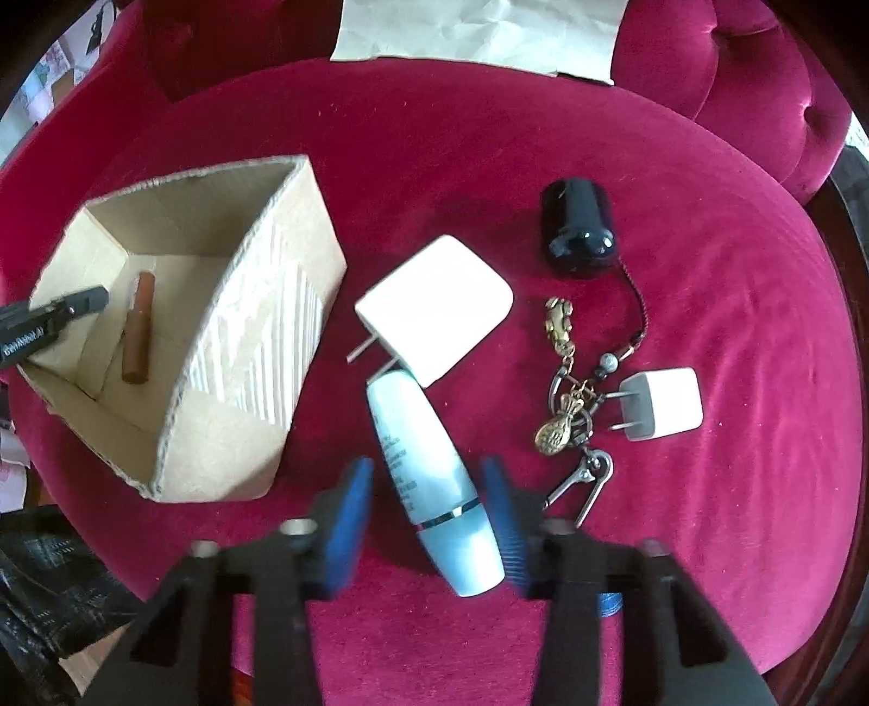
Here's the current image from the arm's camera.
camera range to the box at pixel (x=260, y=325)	93 millimetres
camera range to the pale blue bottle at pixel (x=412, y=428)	115 millimetres
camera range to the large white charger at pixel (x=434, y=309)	124 millimetres
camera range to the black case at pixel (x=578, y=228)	122 millimetres
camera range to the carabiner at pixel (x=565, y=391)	133 millimetres
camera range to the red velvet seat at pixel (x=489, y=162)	171 millimetres
